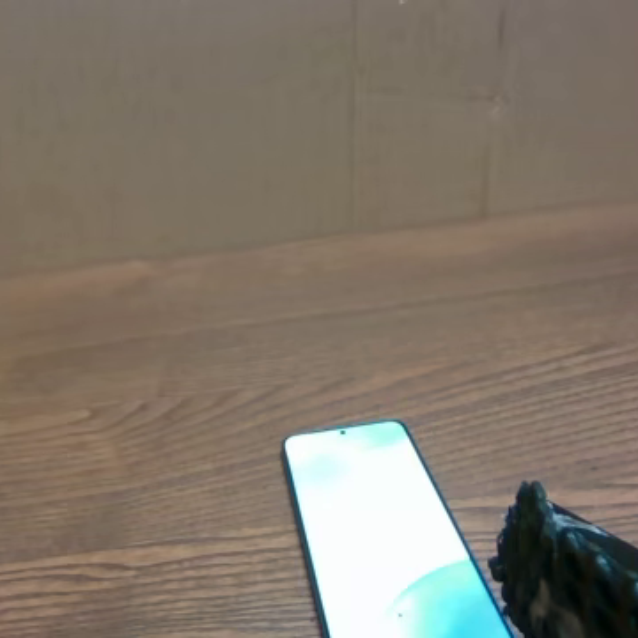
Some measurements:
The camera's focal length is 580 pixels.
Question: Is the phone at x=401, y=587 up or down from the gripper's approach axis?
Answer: down

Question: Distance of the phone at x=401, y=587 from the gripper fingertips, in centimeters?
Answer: 19.6 cm

